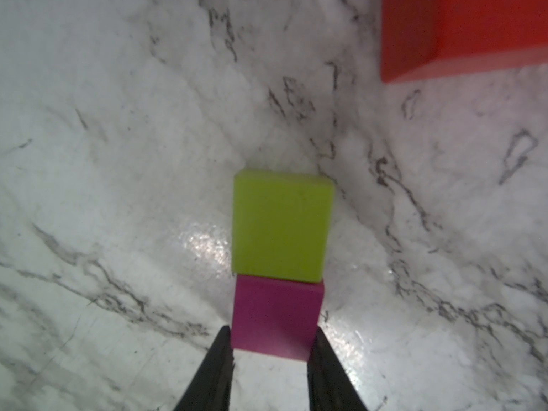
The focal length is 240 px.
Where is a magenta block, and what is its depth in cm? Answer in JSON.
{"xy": [276, 317], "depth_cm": 8.2}
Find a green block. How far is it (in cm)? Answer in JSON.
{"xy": [281, 226], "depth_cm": 7.4}
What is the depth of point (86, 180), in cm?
9.1
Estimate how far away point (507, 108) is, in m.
0.074
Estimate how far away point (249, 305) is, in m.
0.081
